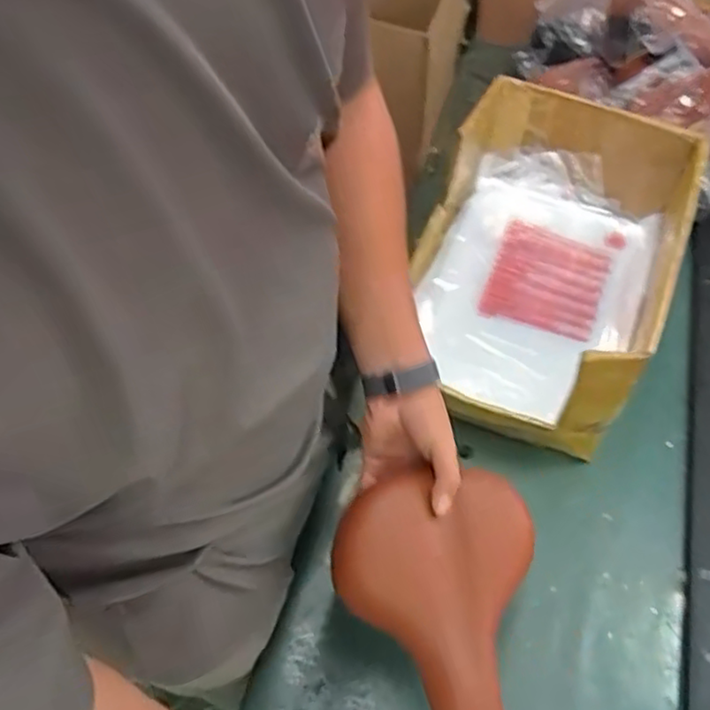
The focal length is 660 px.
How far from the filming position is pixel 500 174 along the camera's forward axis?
98.3 centimetres

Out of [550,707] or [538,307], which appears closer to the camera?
[550,707]

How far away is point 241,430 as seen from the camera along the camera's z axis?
1.229ft

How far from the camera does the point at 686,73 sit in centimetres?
91.3

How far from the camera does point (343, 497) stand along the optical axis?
0.815 meters

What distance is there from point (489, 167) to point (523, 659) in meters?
0.674

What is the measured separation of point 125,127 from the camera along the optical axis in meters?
0.223

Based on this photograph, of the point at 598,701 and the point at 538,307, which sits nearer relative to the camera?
the point at 598,701

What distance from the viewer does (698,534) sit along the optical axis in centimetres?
72.9

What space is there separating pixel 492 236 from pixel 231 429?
0.749 meters

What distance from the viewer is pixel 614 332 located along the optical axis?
0.860 meters

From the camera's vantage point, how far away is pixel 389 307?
23.09 inches

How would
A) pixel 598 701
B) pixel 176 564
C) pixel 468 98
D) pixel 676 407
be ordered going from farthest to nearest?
pixel 468 98
pixel 676 407
pixel 598 701
pixel 176 564

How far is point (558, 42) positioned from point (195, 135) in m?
1.038

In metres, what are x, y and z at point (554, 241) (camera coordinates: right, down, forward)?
(0.300, -0.162, 0.952)

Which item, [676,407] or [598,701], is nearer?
[598,701]

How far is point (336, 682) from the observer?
0.666 metres

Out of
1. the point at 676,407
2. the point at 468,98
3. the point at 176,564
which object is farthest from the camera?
the point at 468,98

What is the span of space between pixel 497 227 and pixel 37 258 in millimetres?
887

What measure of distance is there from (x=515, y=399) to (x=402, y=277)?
335mm

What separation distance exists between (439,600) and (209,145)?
42.7cm

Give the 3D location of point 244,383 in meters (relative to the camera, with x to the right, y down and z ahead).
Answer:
(-0.052, 0.017, 0.352)

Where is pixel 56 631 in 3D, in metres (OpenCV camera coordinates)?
(-0.123, 0.119, 0.298)
